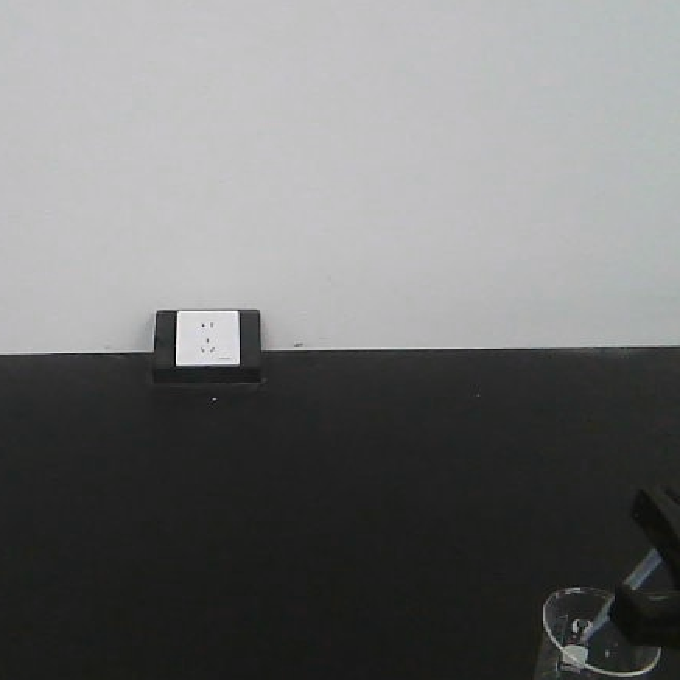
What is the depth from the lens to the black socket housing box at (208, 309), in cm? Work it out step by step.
Opposite edges: (156, 310), (259, 308)
Actual size ≈ 14.5 cm
Size in the image = √((259 − 156)² + (310 − 308)²) = 103 px
Focal length ≈ 770 px
Depth = focal length × actual size ÷ size in the image = 770 × 14.5 ÷ 103 = 108.4 cm
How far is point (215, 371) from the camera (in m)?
1.02
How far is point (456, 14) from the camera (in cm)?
93.8
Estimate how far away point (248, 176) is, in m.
1.00
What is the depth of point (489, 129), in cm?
100.1
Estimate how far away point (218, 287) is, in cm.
107.2
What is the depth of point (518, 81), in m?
0.97
